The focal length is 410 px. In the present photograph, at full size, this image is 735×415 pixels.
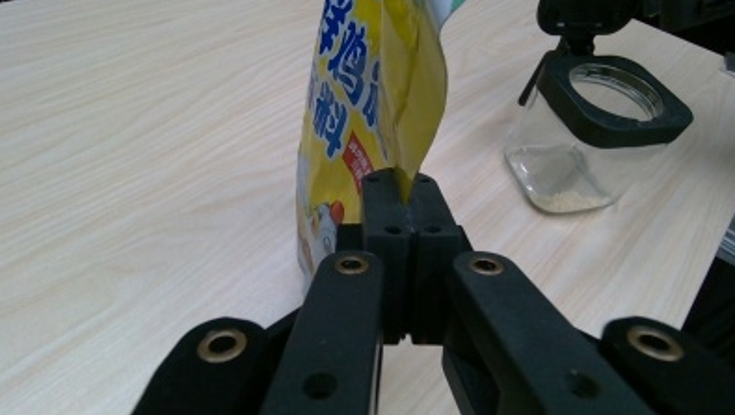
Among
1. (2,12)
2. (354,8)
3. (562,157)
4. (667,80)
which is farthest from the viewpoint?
(667,80)

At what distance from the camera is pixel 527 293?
0.07m

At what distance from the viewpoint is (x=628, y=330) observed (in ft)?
0.20

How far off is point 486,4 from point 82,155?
46.0cm

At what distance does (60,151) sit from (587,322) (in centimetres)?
35.8

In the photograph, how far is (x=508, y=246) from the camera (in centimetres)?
26.3

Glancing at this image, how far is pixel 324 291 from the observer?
0.07 metres

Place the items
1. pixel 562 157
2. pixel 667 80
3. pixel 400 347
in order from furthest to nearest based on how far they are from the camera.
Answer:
pixel 667 80
pixel 562 157
pixel 400 347

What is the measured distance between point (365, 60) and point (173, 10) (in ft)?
1.29

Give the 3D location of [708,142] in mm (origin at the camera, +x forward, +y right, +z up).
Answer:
(359, 306, 59)

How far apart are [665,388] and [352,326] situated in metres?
0.04

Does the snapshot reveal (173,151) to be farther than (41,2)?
No

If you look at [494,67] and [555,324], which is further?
[494,67]

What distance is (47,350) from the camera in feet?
0.64

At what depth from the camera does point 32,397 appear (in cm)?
18.3

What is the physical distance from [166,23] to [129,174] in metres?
0.21

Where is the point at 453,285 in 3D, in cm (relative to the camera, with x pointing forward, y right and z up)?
(7.6, 1.6, -1.5)

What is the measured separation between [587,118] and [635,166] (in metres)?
0.05

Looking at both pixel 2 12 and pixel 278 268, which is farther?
pixel 2 12

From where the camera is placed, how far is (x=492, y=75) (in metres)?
0.39

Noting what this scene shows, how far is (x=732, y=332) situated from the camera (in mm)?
329

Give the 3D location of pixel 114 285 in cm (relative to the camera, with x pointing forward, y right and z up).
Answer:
(22.0, -13.8, -4.3)

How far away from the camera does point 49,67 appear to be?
332 millimetres
